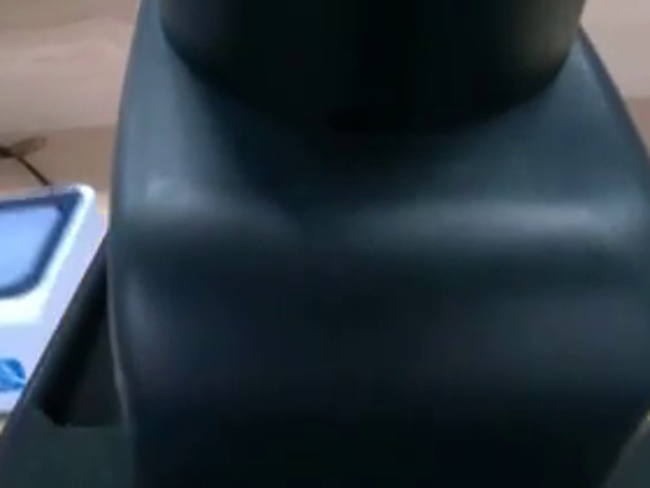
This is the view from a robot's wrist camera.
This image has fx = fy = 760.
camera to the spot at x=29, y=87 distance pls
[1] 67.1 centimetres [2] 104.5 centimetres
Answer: 1
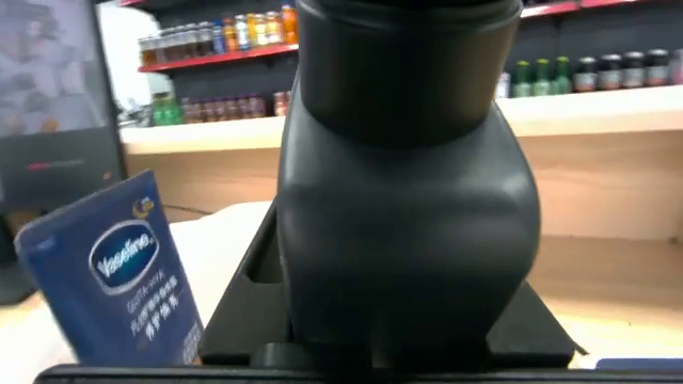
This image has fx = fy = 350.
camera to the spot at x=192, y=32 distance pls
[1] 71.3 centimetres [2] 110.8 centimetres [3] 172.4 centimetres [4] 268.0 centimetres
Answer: 3
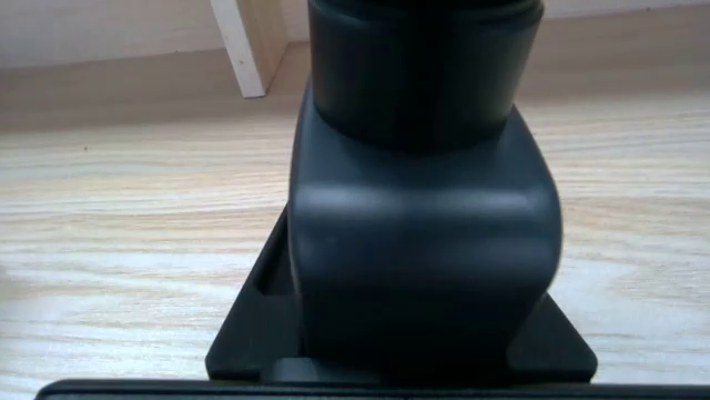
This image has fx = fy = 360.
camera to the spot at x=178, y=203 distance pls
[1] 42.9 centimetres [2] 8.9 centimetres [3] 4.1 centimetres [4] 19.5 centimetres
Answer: 4
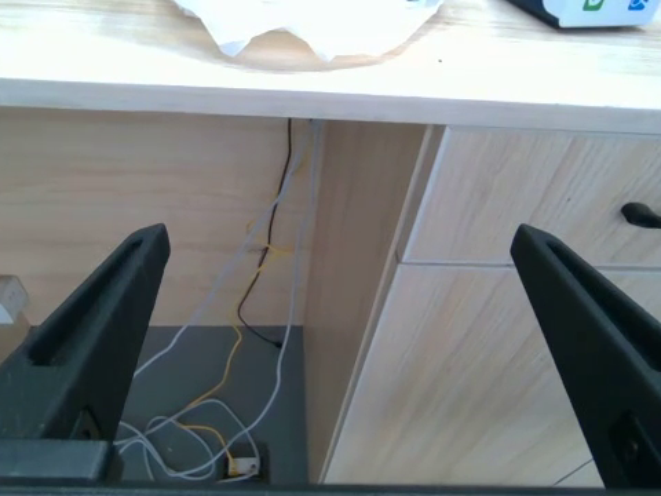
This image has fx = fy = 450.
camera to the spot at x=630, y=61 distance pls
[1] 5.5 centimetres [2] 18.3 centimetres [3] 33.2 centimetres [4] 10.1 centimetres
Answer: 3
